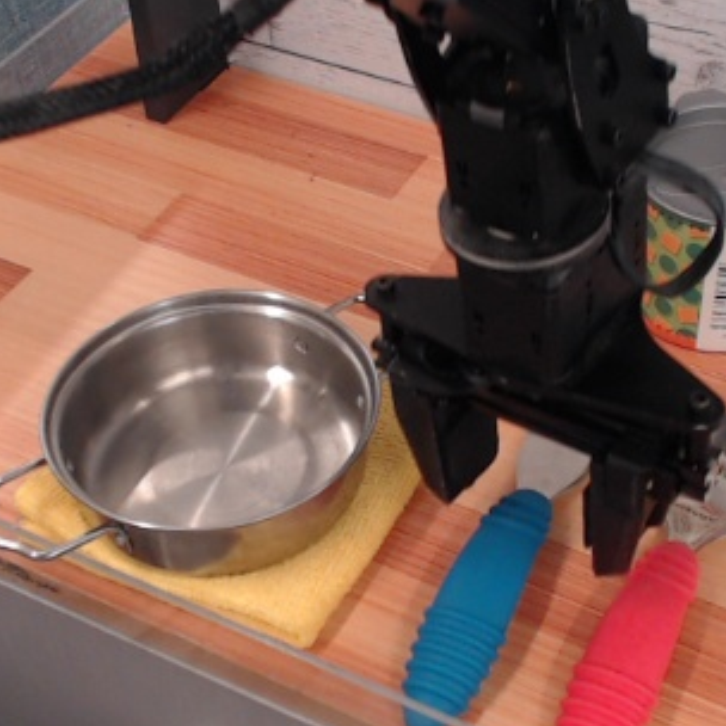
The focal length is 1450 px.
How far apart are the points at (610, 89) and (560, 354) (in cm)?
7.0
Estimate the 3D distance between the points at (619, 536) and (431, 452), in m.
0.059
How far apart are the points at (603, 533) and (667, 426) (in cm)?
3.9
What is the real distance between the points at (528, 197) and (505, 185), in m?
0.006
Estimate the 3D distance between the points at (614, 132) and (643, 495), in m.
0.096
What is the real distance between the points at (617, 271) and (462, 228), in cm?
5.0
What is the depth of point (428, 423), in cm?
39.4
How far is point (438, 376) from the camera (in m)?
0.390
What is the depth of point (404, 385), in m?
0.389
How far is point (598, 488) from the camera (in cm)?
36.8
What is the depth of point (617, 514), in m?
0.371
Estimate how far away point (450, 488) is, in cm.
41.6
